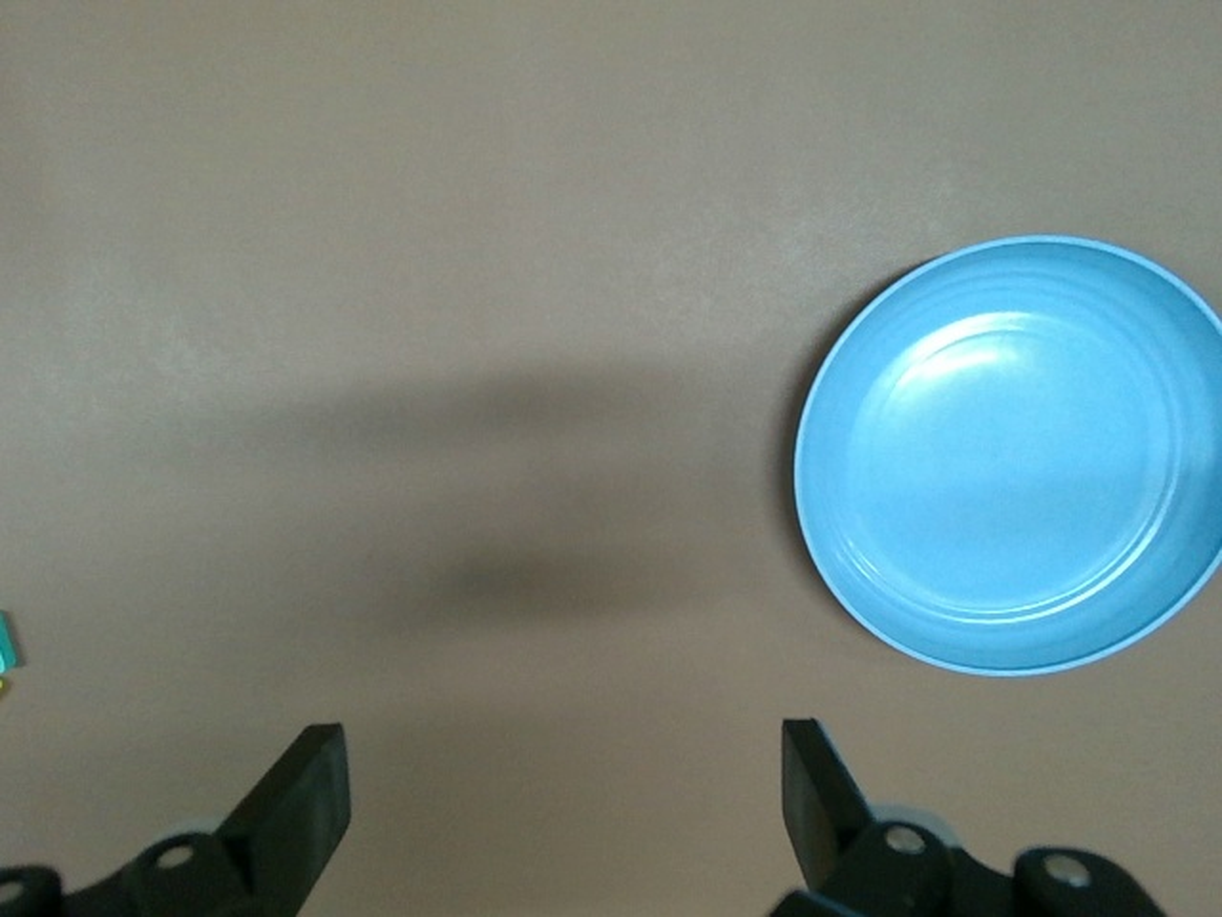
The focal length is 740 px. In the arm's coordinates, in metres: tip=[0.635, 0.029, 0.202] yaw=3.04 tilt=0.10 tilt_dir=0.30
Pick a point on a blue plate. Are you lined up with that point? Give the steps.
Blue plate: at (1007, 463)
Spot straight below the gripper: (628, 518)
Gap right in the picture ≈ 0.177 m
Gap up in the picture ≈ 0.028 m
Picture right, in the arm's axes = (cos(yaw), sin(yaw)) = (cos(3.04), sin(3.04)) = (-0.995, 0.101)
Picture up, in the arm's axes = (-sin(yaw), cos(yaw)) = (-0.101, -0.995)
Move = gap right × picture right + gap up × picture up = 0.177 × (-0.995, 0.101) + 0.028 × (-0.101, -0.995) = (-0.179, -0.010) m
New position = tip + move = (0.635, 0.029) + (-0.179, -0.010) = (0.456, 0.019) m
Distance to move = √((-0.179)² + (-0.010)²) = 0.179 m
Lined up (within 0.02 m)? 0.179 ≥ 0.02, so no
